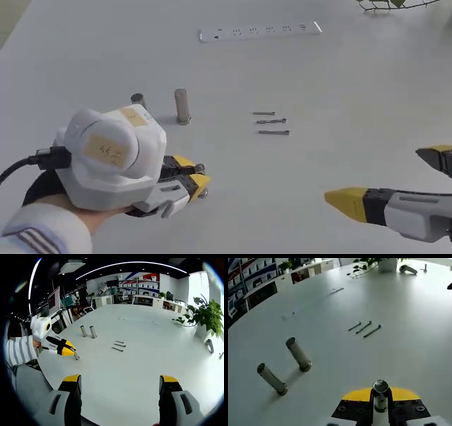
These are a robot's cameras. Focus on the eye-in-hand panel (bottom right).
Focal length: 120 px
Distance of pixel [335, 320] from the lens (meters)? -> 0.334 m or so.
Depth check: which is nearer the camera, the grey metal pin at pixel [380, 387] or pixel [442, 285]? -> The grey metal pin at pixel [380, 387], I think.
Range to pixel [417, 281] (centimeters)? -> Approximately 49.0 cm.
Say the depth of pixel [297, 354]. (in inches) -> 8.0 in.
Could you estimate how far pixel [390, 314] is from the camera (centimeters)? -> Around 30.2 cm.
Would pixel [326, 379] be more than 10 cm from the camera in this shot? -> yes
